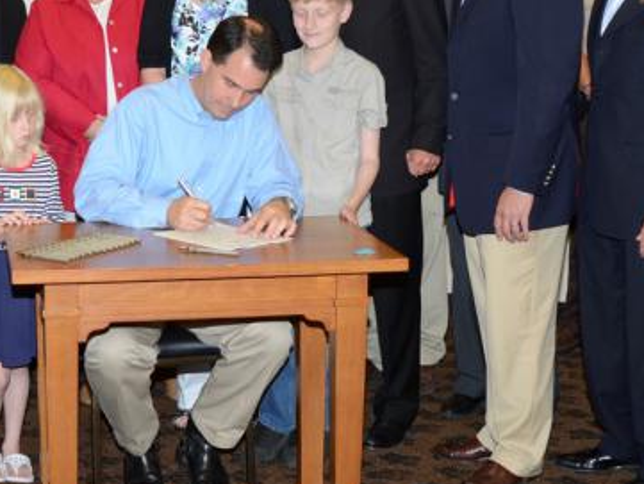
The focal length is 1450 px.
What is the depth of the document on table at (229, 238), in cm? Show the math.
Opposite edges: (156, 231), (283, 243)
Real size ≈ 35.0 cm
Apparent size = √((283 - 156)² + (243 - 231)²) = 128 px
Distance from the camera = focal length × real size / apparent size = 1450 × 35.0 / 128 = 396.5 cm
